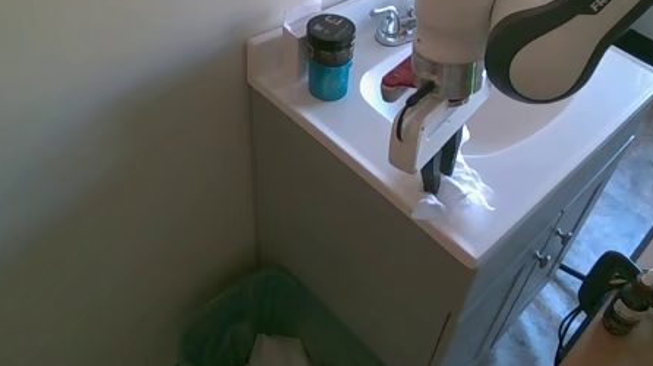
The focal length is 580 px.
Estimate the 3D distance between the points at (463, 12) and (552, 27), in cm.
11.2
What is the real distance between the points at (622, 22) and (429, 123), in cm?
23.3
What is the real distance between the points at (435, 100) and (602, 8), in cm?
22.1
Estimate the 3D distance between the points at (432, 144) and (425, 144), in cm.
2.1
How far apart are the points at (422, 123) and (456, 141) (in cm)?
14.1
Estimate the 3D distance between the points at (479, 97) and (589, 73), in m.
0.238
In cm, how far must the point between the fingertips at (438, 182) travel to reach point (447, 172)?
2.0
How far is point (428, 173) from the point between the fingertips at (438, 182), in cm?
5.3
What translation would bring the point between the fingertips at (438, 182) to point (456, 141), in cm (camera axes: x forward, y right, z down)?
-3.3, 2.1, -5.7
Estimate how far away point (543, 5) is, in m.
0.518
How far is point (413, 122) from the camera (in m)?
0.631
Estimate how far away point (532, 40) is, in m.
0.509
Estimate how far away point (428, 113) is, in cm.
63.8
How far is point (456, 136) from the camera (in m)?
0.757
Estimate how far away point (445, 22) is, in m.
0.596
